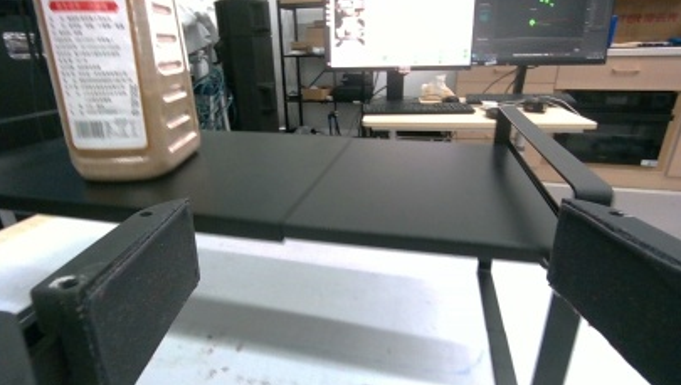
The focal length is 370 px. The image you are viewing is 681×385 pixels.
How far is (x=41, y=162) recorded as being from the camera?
1.022 feet

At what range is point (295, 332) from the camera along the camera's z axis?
324 mm

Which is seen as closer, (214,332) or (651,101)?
(214,332)

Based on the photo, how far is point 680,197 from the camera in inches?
86.71

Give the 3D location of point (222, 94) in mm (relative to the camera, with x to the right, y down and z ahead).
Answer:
(-749, -622, 2312)

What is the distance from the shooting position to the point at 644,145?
2220 mm

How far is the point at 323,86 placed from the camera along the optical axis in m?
3.219

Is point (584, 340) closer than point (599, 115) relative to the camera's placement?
Yes

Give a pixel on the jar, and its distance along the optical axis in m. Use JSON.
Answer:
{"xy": [120, 73], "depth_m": 0.236}

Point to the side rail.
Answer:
(554, 160)

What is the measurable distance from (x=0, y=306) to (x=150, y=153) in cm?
27.1

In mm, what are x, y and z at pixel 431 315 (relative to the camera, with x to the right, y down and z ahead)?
(84, 114, 341)

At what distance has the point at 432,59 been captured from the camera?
1.488m

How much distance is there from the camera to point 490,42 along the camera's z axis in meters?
1.490

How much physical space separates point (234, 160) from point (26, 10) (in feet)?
3.762

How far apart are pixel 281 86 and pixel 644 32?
2525 mm

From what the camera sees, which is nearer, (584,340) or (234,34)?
(584,340)

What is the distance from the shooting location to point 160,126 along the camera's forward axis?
0.844 ft

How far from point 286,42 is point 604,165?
2620 millimetres
